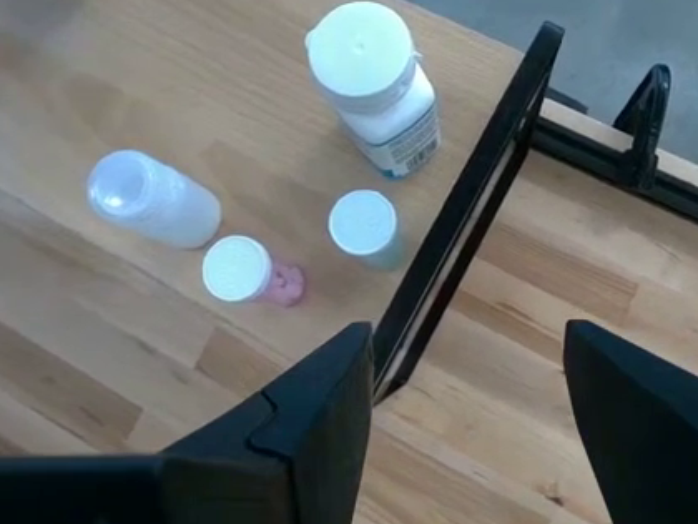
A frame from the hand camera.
<question>If you cut the photo vertically between the pink bottle @ column 246, row 276 and the white jar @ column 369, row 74, would the white jar be on the right-hand piece?</question>
<answer>yes</answer>
<question>In image pixels, stepping by dx = x of the white jar minus x of the pink bottle @ column 246, row 276 moves you which way, right or left?</question>
<answer>right</answer>
<question>Working up from the photo's lower edge, would the white jar be met later than the pink bottle @ column 246, row 276?</question>
<answer>yes</answer>
